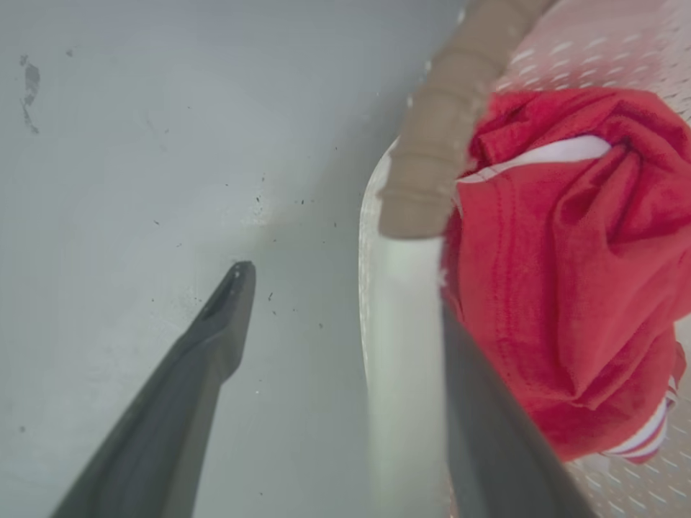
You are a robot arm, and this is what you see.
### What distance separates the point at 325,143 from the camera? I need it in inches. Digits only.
8.0

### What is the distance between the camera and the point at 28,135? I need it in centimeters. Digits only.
19.5

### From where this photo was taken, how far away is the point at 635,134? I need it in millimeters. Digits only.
135

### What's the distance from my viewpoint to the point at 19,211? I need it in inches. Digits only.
7.8

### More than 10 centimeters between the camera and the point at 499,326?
Yes.

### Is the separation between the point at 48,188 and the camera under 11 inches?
Yes.

